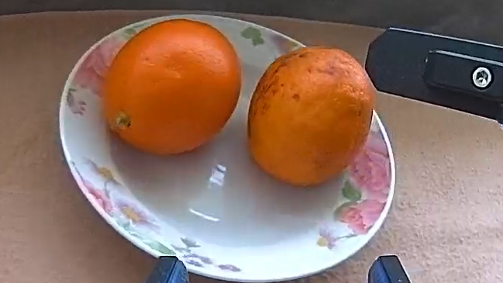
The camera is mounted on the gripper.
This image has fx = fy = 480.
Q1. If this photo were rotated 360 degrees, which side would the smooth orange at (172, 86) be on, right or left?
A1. left

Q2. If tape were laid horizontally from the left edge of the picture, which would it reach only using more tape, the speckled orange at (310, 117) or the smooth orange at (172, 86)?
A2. the speckled orange

